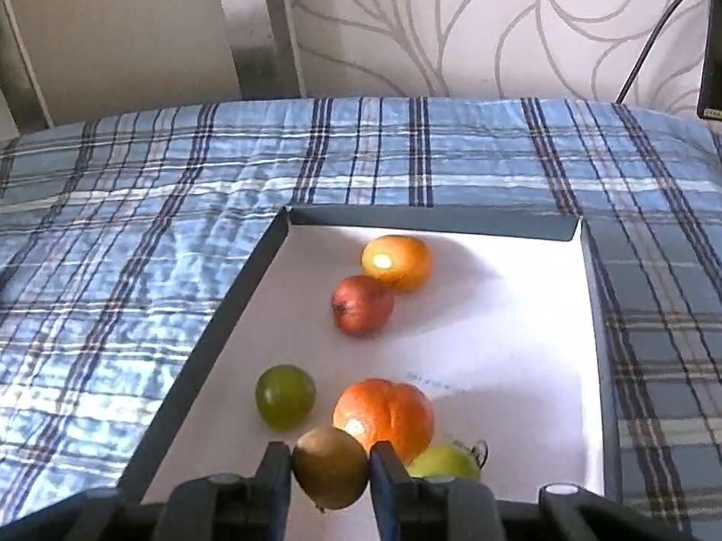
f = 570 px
Between the dark-rimmed tray and the blue plaid bedspread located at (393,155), the greater distance from the camera belongs to the blue plaid bedspread.
Between the green round fruit located at (285,395) and the brown kiwi-like fruit located at (331,477), the greater distance from the camera belongs to the green round fruit.
distance from the dark-rimmed tray located at (204,345) to the green round fruit located at (285,395) is roughly 1.7 in
The red fruit located at (361,304) measures 1.2 in across.
